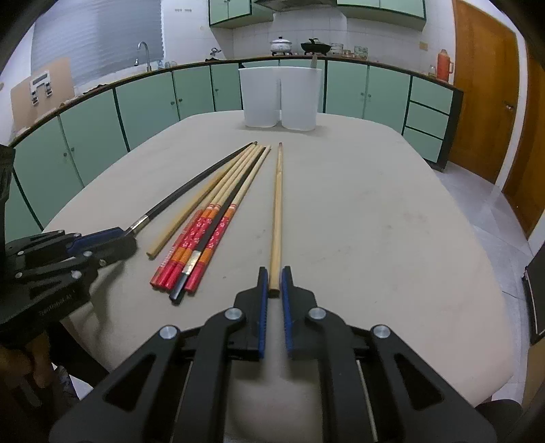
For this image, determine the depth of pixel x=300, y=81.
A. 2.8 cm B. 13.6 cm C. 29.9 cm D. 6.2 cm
C. 29.9 cm
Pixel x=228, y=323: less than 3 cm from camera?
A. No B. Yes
A. No
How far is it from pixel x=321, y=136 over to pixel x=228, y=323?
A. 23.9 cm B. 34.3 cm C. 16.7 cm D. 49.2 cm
B. 34.3 cm
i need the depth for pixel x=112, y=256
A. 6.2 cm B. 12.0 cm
B. 12.0 cm
